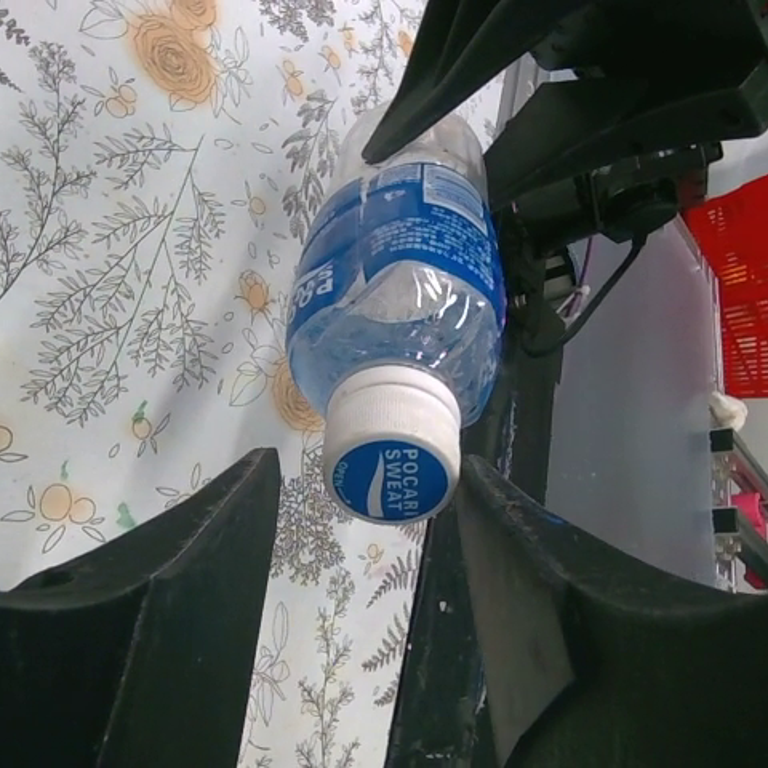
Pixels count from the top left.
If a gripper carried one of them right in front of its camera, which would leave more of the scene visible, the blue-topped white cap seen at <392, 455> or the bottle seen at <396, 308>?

The blue-topped white cap

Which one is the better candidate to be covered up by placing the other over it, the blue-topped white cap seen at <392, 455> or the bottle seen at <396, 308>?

The blue-topped white cap

